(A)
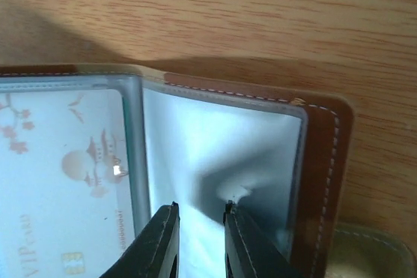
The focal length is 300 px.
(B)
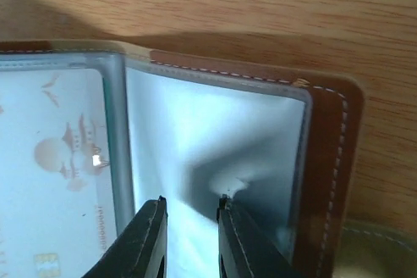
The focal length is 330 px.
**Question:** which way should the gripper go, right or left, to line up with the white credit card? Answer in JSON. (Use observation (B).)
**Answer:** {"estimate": "left"}

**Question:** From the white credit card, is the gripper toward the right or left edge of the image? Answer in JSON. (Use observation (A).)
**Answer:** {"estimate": "right"}

